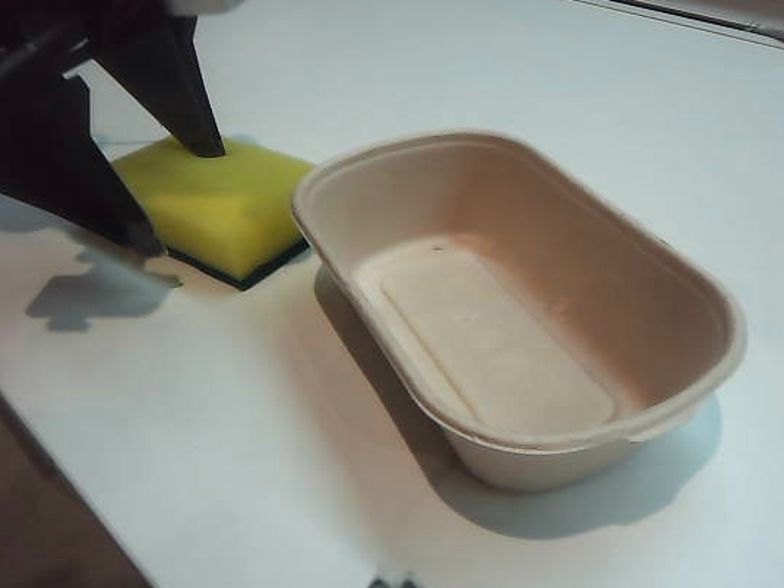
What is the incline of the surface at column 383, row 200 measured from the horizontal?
Approximately 81°
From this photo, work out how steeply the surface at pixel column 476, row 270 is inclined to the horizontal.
Approximately 0°
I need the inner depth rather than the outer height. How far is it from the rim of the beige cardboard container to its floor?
Approximately 47mm
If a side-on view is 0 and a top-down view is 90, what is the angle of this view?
Approximately 39°
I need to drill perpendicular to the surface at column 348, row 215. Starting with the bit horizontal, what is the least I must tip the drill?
Approximately 12°
